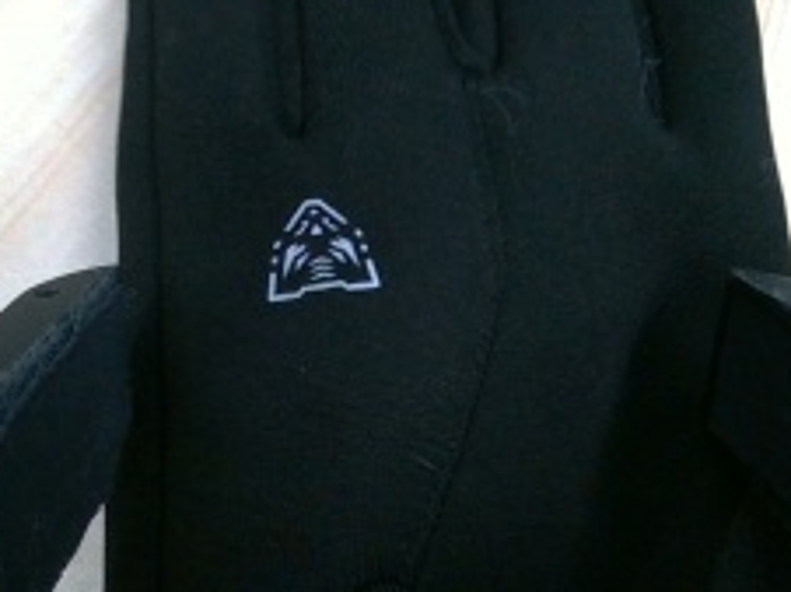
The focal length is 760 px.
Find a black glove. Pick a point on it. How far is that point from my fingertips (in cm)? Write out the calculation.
Where the fingertips would meet: at (418, 313), depth ≈ 11.4 cm
Black glove: at (449, 190), depth ≈ 11.3 cm
Ahead = object depth − fingertip depth = 11.3 − 11.4 = -0.1 cm
Right of the fingertips ≈ 0.5 cm
Down from the fingertips ≈ -1.8 cm
Total distance = √(ahead² + right² + down²) = √((-0.1)² + 0.5² + (-1.8)²) = 1.9 cm
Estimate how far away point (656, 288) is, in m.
0.108
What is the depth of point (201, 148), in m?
0.114
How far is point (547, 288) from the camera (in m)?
0.106
